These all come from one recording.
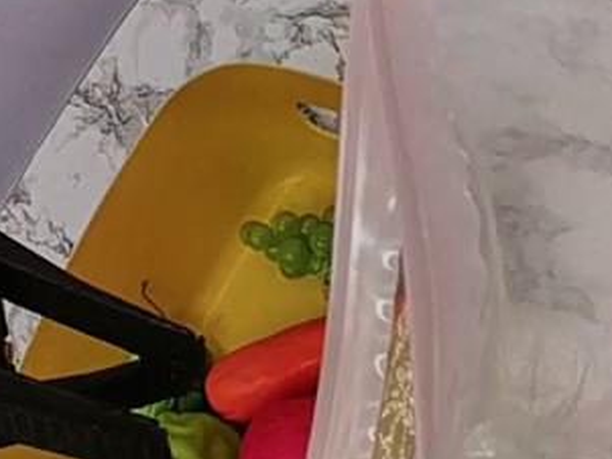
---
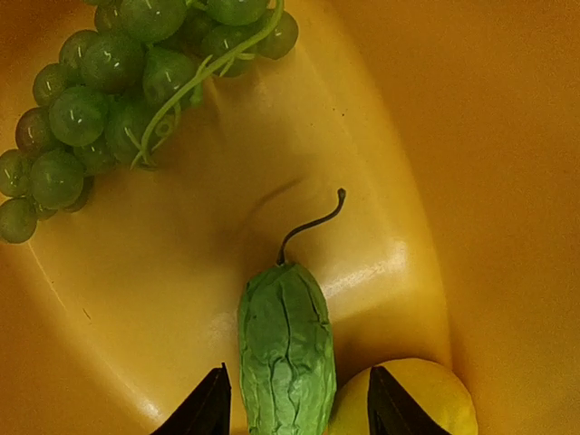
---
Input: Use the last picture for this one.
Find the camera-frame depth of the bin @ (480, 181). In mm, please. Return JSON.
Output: {"estimate_mm": 74}
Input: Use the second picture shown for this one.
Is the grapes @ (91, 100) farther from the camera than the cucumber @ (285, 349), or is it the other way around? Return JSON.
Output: {"estimate": "cucumber"}
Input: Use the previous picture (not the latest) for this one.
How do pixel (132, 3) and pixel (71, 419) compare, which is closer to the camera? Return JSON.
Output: {"estimate": "pixel (71, 419)"}
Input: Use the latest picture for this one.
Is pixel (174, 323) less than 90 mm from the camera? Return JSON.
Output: {"estimate": false}
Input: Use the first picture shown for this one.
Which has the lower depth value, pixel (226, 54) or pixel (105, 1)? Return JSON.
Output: {"estimate": "pixel (226, 54)"}
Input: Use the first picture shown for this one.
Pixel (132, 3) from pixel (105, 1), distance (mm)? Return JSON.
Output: {"estimate_mm": 33}
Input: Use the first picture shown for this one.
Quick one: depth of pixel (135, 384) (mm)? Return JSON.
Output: {"estimate_mm": 172}
